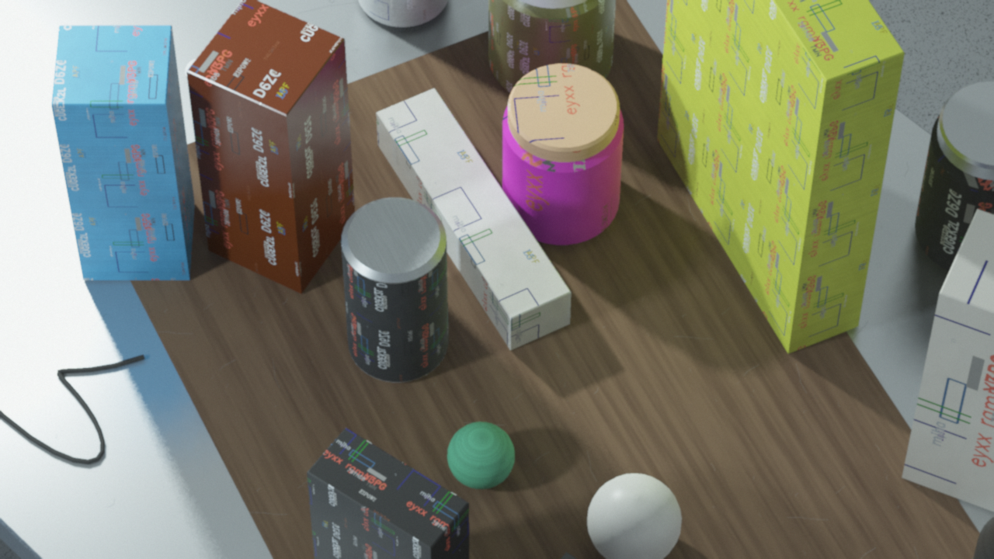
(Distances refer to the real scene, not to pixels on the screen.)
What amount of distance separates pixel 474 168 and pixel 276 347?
0.179m

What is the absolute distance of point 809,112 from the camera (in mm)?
1906

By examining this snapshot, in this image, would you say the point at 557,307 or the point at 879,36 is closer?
the point at 879,36

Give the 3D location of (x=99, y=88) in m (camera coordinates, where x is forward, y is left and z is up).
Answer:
(1.984, 0.247, 0.119)

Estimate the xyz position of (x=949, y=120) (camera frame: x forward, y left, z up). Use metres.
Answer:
(2.057, -0.291, 0.102)

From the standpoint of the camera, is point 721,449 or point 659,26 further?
point 659,26

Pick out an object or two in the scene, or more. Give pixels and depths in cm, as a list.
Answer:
- box (272, 142): 199.9 cm
- jar (563, 153): 206.4 cm

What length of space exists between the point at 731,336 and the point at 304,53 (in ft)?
1.138

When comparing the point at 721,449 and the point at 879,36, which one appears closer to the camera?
the point at 879,36

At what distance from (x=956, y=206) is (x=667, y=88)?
0.211 m

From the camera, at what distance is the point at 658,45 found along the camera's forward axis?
2.249 meters

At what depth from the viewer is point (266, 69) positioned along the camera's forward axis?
6.522ft

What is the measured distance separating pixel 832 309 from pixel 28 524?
1.754 feet

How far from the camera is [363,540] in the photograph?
1878mm

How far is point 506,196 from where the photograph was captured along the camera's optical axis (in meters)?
2.126

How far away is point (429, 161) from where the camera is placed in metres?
2.143

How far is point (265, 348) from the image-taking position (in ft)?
6.895

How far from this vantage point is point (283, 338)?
6.911ft
